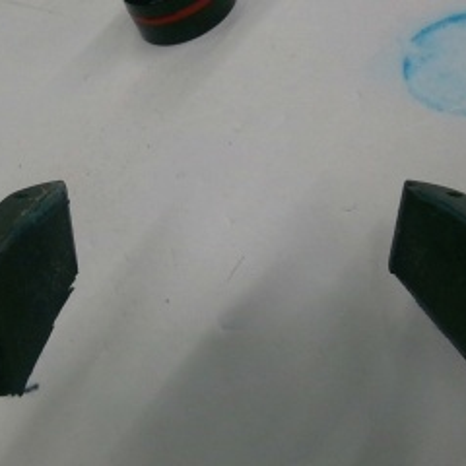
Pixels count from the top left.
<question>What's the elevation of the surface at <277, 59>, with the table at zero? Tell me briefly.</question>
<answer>It's 0 millimetres up.</answer>
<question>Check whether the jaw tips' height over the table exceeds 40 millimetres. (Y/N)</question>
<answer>N</answer>
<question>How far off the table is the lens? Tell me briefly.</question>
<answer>It's 112 millimetres up.</answer>
